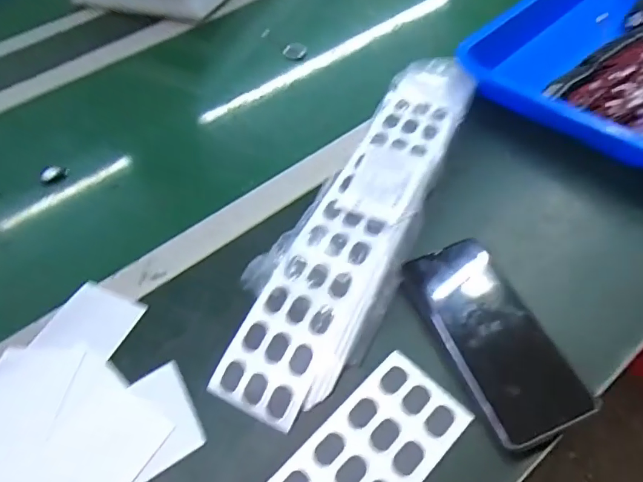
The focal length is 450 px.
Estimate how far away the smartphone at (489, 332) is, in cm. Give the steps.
Opposite edges: (439, 250), (557, 434)
Actual size parallel to the image plane ≈ 17.1 cm
Apparent size = √((557 − 439)² + (434 − 250)²) = 219 px
Depth = focal length × actual size / apparent size = 450 × 17.1 / 219 = 35.1 cm
